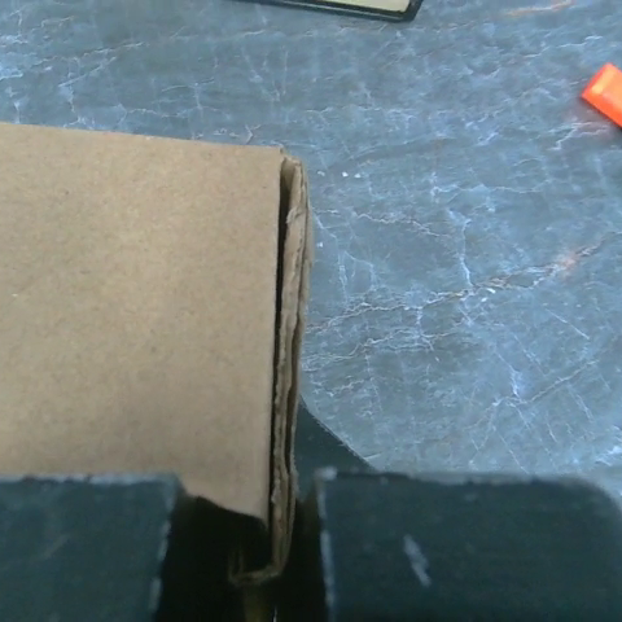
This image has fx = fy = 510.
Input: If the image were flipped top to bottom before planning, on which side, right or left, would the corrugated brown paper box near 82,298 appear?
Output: left
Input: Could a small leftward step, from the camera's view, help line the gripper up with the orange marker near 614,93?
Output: no
